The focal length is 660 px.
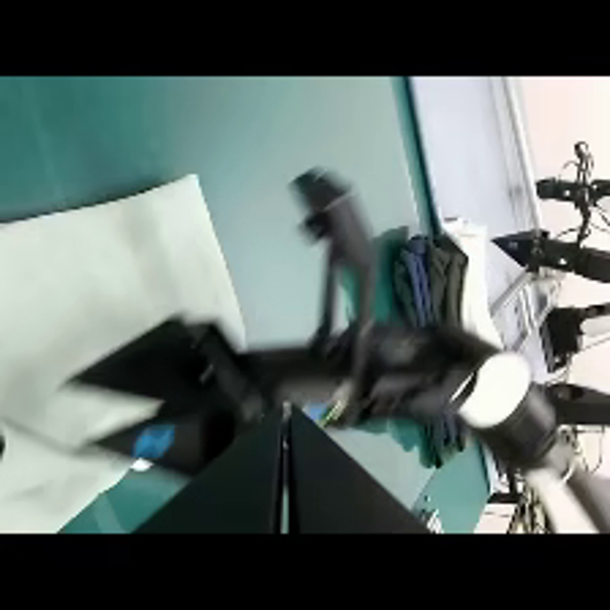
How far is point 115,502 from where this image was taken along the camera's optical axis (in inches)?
19.38

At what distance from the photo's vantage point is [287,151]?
0.76m

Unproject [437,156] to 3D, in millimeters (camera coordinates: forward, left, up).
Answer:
(1212, -283, 296)

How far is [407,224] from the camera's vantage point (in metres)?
1.05

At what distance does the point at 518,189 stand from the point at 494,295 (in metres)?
0.45

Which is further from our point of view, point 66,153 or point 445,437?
point 445,437

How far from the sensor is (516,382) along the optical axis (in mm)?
509

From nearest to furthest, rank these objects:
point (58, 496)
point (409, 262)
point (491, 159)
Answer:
point (58, 496) < point (409, 262) < point (491, 159)

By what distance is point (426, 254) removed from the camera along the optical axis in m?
0.97

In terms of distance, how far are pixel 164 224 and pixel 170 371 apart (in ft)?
0.56

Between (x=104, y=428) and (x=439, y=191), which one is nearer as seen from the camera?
(x=104, y=428)

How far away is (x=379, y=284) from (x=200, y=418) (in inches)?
22.28

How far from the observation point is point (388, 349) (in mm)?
469

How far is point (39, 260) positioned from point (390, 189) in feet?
2.21

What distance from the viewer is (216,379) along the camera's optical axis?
17.09 inches

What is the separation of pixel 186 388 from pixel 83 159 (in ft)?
0.67

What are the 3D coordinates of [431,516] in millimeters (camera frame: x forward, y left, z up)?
(977, -220, -299)

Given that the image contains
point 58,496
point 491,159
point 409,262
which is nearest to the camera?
point 58,496

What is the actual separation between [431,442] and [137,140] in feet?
2.22

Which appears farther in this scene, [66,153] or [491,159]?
[491,159]

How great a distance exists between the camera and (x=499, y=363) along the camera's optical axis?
0.50 metres

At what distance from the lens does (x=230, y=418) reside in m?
0.42

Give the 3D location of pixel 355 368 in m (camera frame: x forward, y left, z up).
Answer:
(0.445, -0.048, -0.036)
